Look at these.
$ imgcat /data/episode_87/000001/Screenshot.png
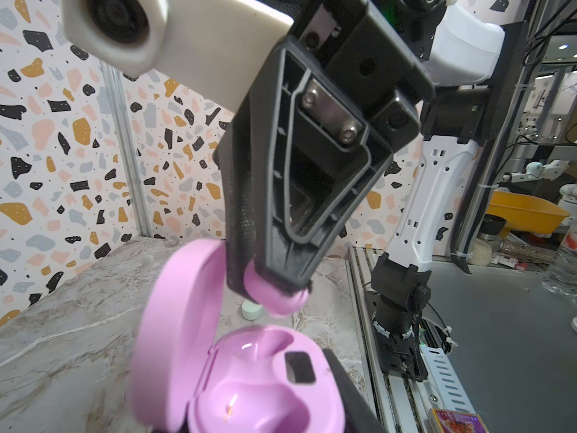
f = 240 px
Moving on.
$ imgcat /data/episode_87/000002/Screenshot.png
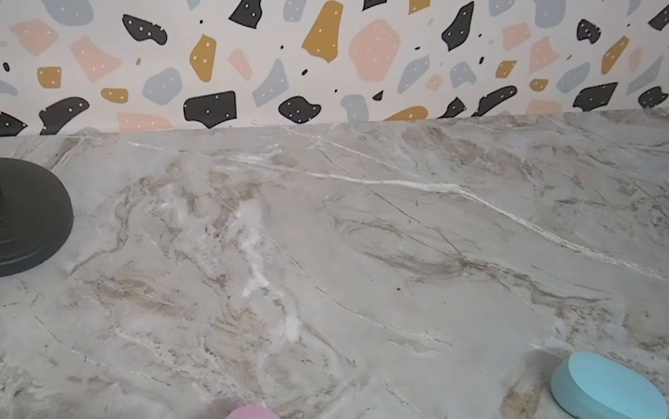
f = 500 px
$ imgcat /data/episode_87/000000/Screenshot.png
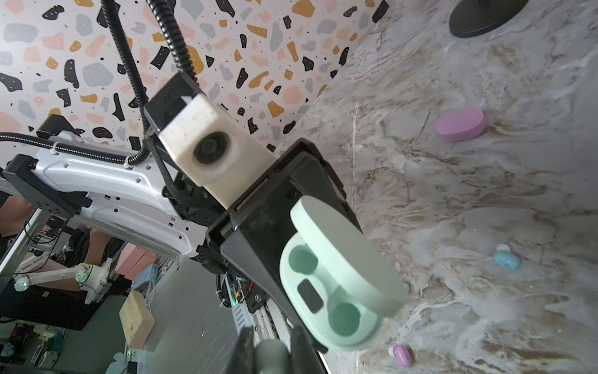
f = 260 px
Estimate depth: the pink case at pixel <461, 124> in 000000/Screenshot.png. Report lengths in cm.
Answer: about 41.3 cm
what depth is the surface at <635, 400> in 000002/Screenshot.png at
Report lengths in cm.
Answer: about 35.8 cm
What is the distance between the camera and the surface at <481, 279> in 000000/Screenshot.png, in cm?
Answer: about 32.7 cm
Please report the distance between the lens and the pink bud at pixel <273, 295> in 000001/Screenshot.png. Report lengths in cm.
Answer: about 7.3 cm
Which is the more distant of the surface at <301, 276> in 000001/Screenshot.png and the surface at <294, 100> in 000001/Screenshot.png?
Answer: the surface at <294, 100> in 000001/Screenshot.png
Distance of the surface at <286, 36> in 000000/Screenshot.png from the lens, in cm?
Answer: about 71.2 cm
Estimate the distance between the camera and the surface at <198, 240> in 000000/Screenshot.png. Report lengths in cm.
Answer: about 42.7 cm
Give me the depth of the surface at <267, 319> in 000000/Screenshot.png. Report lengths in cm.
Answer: about 48.5 cm
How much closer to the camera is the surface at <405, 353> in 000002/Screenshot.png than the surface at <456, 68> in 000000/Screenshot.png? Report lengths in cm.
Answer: 13.9 cm
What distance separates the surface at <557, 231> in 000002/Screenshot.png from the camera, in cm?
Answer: about 52.4 cm
